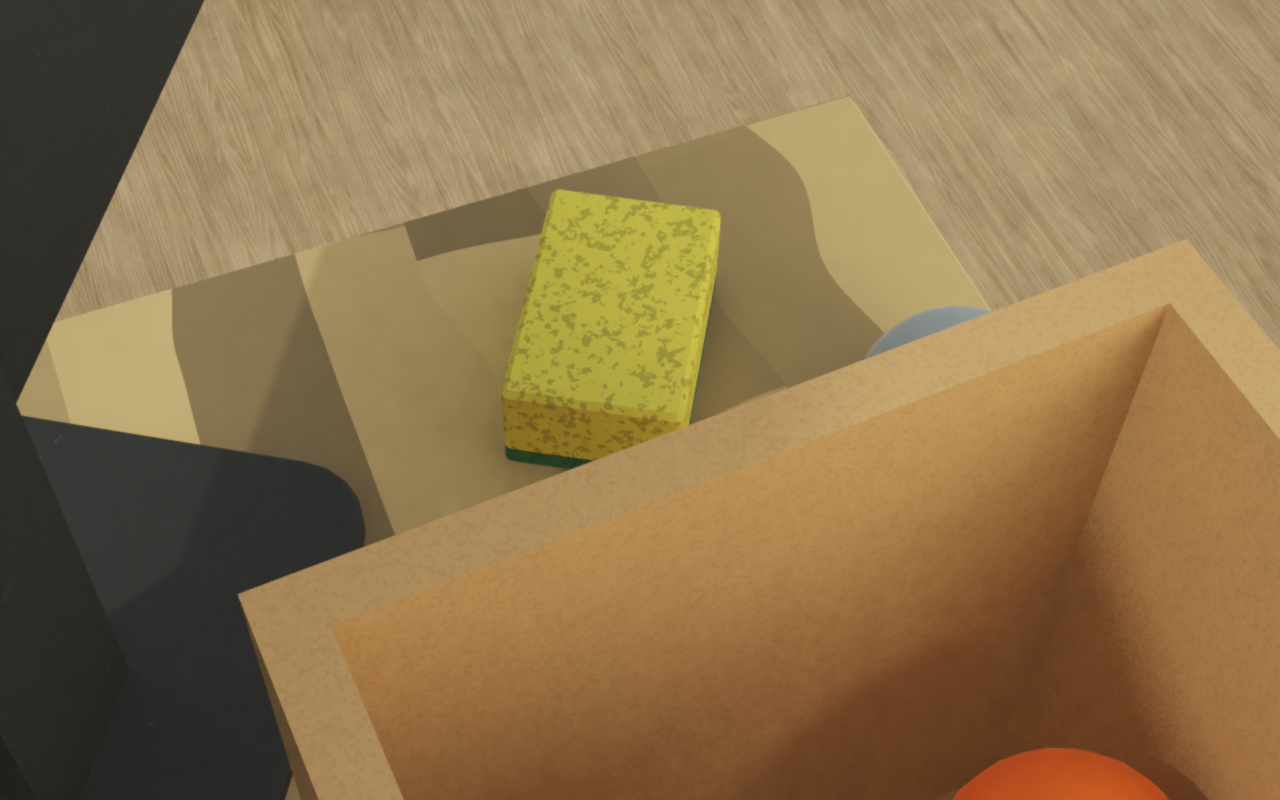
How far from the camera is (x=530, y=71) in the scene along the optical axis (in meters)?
1.881

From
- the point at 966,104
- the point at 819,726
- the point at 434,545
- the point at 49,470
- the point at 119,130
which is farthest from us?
the point at 966,104

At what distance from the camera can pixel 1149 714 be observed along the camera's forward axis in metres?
0.442

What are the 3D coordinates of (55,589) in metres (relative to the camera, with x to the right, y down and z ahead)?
(-0.152, 0.049, 0.492)

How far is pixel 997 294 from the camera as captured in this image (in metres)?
1.723

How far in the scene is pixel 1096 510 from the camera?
0.432 m

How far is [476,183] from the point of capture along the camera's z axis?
1.792m

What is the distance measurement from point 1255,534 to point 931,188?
1.450 metres

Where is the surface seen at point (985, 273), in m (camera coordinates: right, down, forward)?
(0.317, -0.116, 1.737)

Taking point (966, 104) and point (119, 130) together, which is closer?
point (119, 130)

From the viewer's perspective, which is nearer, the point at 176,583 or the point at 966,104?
the point at 176,583

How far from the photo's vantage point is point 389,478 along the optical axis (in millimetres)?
611

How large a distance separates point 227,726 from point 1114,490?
0.268 m

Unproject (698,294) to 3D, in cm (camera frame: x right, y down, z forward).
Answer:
(1.9, -3.4, 61.0)

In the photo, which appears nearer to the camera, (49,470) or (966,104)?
(49,470)

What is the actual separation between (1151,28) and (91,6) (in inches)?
62.48

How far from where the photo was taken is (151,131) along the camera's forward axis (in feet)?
5.987

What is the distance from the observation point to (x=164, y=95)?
6.081 feet

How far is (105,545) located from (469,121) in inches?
51.03

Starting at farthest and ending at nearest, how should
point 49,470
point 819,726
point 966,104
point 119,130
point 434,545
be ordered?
1. point 966,104
2. point 49,470
3. point 119,130
4. point 819,726
5. point 434,545

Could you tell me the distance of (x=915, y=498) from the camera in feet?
1.282

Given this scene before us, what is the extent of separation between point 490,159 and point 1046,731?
1371mm

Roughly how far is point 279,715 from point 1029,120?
5.272 feet
